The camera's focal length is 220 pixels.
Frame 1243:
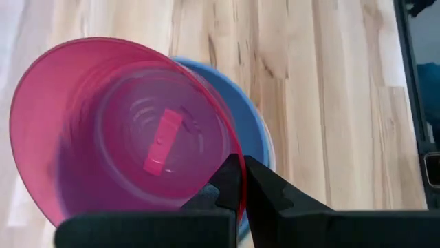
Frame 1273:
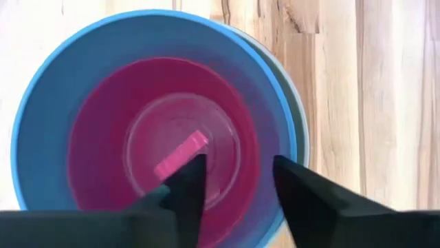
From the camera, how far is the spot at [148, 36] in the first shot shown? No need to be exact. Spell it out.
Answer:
thirty-three centimetres
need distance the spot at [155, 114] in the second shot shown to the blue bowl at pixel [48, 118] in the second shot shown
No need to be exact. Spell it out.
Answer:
six centimetres
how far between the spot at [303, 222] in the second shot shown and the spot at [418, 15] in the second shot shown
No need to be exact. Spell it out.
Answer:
thirty-three centimetres
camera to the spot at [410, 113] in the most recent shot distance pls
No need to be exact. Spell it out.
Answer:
twenty-six centimetres
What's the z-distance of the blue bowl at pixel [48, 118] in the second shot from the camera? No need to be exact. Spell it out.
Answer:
thirteen centimetres
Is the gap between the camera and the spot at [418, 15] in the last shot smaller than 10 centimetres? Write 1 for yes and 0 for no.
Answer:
0
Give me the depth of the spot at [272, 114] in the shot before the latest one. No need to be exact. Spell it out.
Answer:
thirty-two centimetres
